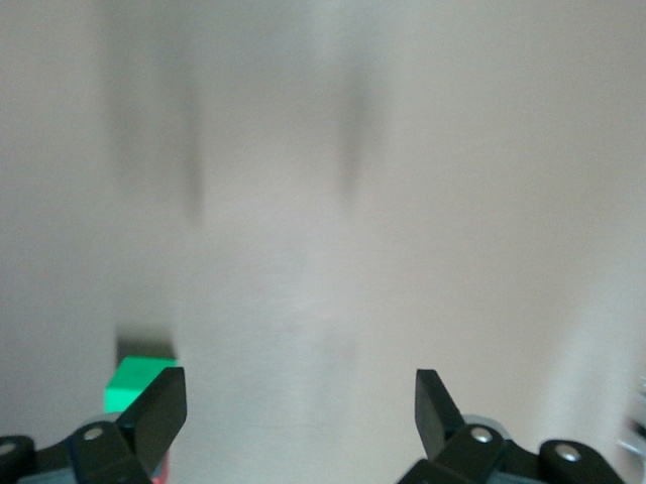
does the green cube exceed 10 cm in distance from the camera
Return a boolean. true
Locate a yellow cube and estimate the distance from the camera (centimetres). not in the image
Tell me the distance between the camera and pixel x=428, y=426. 13.1 cm
